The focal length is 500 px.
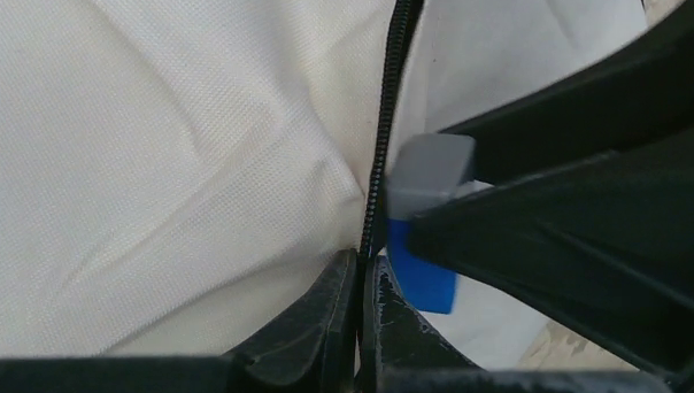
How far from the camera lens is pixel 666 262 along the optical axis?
4.82 inches

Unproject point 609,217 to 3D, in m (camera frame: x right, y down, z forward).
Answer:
(0.066, 0.005, 0.120)

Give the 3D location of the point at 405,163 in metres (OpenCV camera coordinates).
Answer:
(0.019, -0.010, 0.156)

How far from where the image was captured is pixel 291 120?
165 millimetres

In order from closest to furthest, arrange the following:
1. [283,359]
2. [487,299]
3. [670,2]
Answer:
[283,359], [487,299], [670,2]

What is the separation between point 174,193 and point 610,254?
129mm

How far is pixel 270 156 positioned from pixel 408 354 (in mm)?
100

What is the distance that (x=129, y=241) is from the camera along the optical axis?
160mm

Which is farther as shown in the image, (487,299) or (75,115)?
(487,299)

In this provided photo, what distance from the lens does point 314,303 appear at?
4.01 inches

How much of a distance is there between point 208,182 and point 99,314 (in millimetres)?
53

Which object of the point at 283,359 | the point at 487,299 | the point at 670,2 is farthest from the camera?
the point at 670,2

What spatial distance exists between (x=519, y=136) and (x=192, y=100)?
4.24 inches

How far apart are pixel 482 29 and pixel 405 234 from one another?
0.11 m

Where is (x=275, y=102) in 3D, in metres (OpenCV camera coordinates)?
(-0.023, -0.031, 0.163)

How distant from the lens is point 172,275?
0.16m

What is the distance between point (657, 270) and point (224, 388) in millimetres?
126

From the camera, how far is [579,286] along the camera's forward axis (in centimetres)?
13.3

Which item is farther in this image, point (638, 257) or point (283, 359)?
point (638, 257)

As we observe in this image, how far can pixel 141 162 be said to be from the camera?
16.1cm

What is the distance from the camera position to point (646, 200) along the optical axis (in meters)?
0.12

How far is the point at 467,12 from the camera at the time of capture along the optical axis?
0.20 meters

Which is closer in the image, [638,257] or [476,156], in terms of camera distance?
[638,257]
